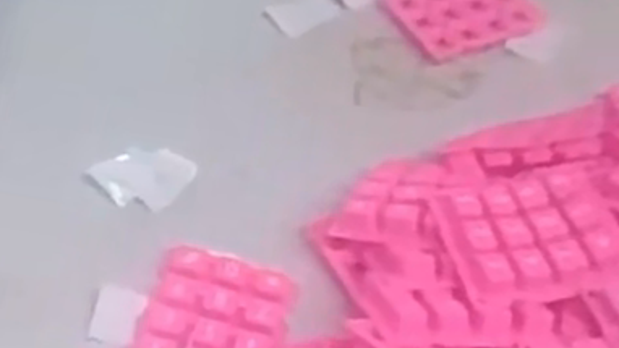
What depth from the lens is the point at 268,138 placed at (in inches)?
18.94

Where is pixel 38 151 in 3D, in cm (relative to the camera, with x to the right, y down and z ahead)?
(-11.1, -0.9, 46.9)

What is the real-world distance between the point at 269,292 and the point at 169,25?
0.564 ft

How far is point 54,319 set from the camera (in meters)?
0.411

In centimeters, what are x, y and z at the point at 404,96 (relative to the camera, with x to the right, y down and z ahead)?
(4.1, -3.3, 50.4)

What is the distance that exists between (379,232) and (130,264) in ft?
0.303

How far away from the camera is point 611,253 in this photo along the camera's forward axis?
0.394 metres

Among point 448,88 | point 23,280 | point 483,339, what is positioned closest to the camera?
point 483,339

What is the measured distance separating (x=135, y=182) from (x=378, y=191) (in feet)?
0.316

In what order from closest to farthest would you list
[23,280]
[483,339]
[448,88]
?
1. [483,339]
2. [23,280]
3. [448,88]

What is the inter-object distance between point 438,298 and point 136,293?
10.8 cm

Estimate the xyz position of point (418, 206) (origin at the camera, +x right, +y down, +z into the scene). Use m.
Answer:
(0.039, 0.012, 0.421)

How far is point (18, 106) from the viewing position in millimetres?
493

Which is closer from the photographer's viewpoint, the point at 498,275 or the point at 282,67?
the point at 498,275

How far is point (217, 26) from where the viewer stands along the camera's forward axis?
0.534m

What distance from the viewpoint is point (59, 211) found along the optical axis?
44.6cm

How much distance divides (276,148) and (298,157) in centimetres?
1.0

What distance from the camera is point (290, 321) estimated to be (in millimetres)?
424

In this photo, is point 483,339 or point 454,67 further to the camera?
point 454,67

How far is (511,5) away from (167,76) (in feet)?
0.530

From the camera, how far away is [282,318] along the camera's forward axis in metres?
0.415

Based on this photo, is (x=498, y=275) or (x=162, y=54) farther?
(x=162, y=54)

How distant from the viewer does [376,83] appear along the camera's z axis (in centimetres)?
50.8
